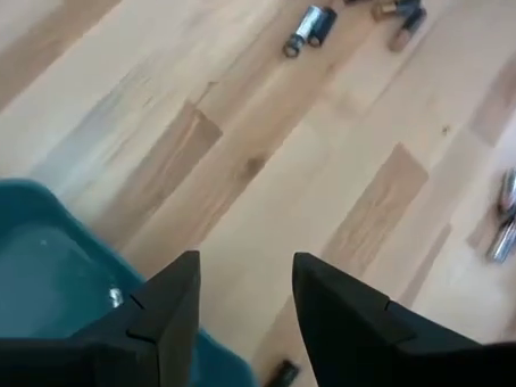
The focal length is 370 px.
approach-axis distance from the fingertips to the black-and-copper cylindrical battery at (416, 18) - 30 centimeters
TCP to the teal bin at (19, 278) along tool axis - 13 centimeters
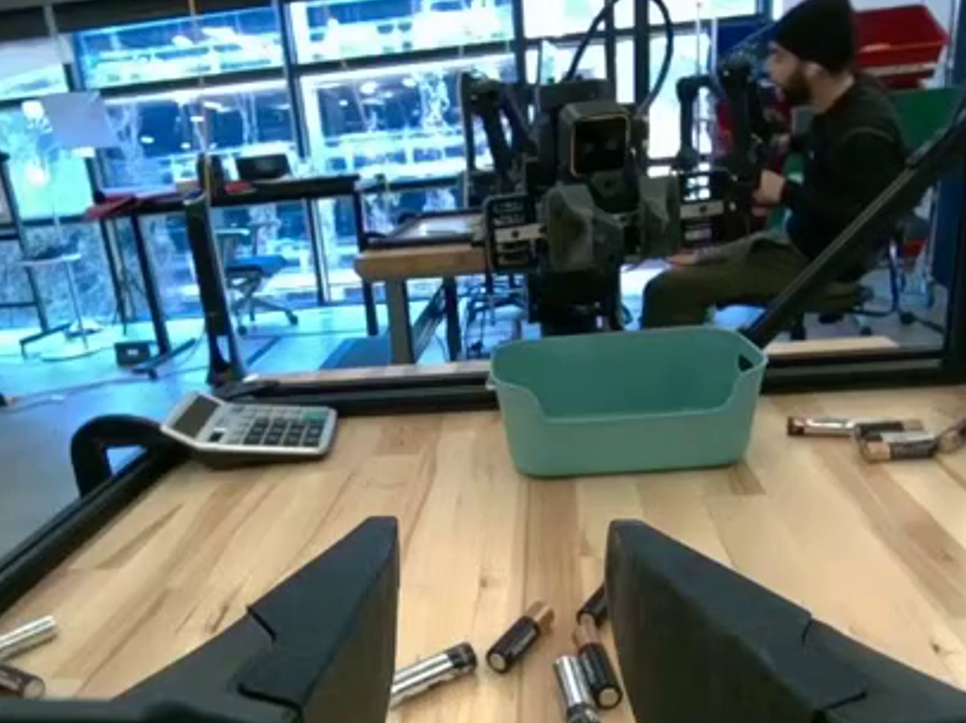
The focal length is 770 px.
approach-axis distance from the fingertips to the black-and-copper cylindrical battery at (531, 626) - 24 centimeters
